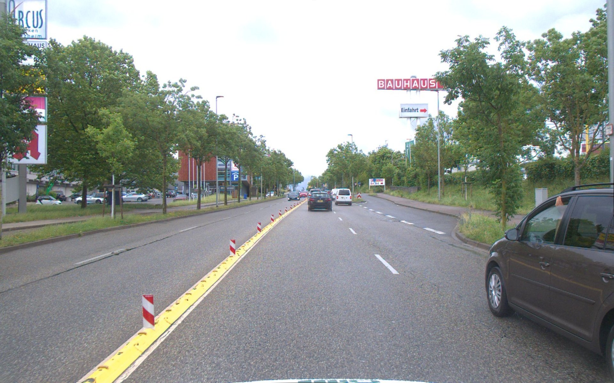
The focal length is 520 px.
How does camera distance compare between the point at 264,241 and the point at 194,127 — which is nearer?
the point at 264,241

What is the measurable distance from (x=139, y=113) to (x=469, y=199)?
87.5ft

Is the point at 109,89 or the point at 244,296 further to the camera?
the point at 109,89

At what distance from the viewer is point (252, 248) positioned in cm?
1347

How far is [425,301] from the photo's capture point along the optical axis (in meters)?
7.37

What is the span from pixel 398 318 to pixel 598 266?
2587mm

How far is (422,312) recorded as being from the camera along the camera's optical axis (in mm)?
6666

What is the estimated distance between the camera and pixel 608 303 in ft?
14.1

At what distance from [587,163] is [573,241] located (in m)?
27.8

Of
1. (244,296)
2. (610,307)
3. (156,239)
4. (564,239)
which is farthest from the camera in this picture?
(156,239)

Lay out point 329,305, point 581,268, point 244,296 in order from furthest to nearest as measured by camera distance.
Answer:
point 244,296 > point 329,305 > point 581,268

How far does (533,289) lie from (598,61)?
70.4ft

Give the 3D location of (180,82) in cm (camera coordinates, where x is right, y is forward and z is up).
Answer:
(-889, 3486, 682)

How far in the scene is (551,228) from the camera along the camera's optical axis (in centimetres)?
554

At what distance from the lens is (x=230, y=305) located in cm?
694

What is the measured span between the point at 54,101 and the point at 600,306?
39568 mm

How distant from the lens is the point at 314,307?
689 cm

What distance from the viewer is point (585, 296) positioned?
180 inches

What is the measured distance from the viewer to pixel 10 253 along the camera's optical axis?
14.2 metres

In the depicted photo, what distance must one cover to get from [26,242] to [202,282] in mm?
10443

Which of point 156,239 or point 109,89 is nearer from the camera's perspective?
point 156,239

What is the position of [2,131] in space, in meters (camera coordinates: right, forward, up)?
(-8.52, 14.21, 1.48)

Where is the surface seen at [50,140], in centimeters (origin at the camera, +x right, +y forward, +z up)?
(-1922, 3797, 338)
